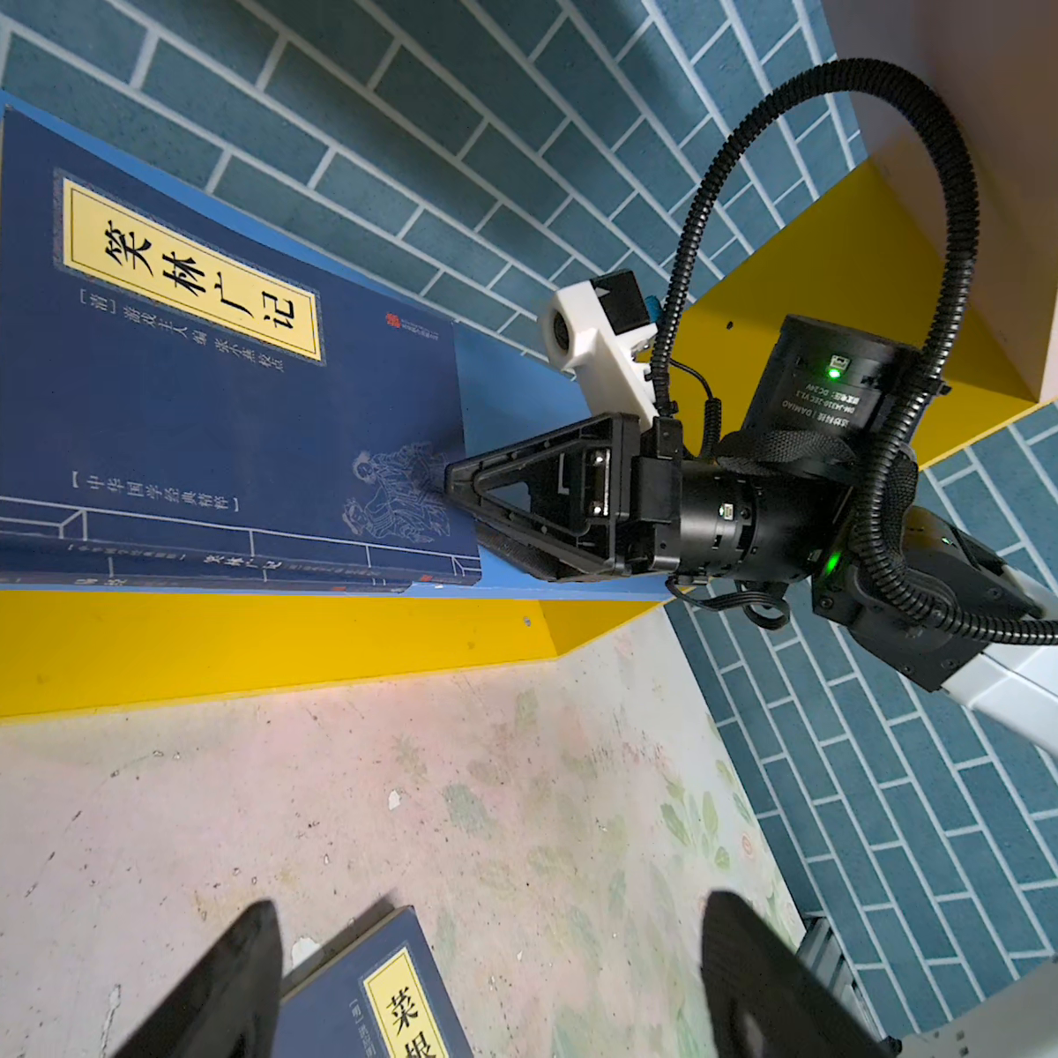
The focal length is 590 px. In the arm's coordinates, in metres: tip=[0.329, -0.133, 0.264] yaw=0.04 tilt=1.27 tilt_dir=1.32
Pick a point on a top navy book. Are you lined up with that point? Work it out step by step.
Top navy book: at (216, 393)
Spot straight below the gripper: (50, 1032)
Error right in the image ≈ -0.055 m, ignoring height (the point only appears right of the landing spot because of the viewpoint)
Error up in the image ≈ 0.169 m
Image right, in the arm's axes = (cos(yaw), sin(yaw)) = (cos(0.04), sin(0.04)) = (0.999, 0.040)
Image up, in the arm's axes = (-sin(yaw), cos(yaw)) = (-0.040, 0.999)
Move = error right * image right + error up * image up = -0.055 * (0.999, 0.040) + 0.169 * (-0.040, 0.999) = (-0.062, 0.167) m
New position = tip + move = (0.329, -0.133) + (-0.062, 0.167) = (0.267, 0.034) m
Distance to move = sqrt((-0.062)^2 + 0.167^2) = 0.178 m
Lined up (within 0.02 m)? 0.178 >= 0.02, so no
